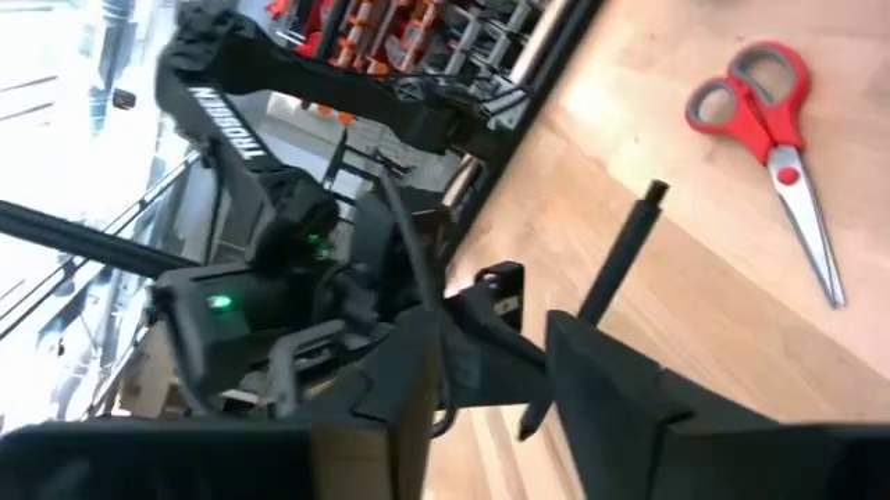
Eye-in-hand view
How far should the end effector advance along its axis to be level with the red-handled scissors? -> Approximately 19.4 cm.
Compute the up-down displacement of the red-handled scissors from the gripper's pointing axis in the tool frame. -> Estimate: 3.4 cm up.
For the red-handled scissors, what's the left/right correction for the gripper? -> About 18.6 cm right.
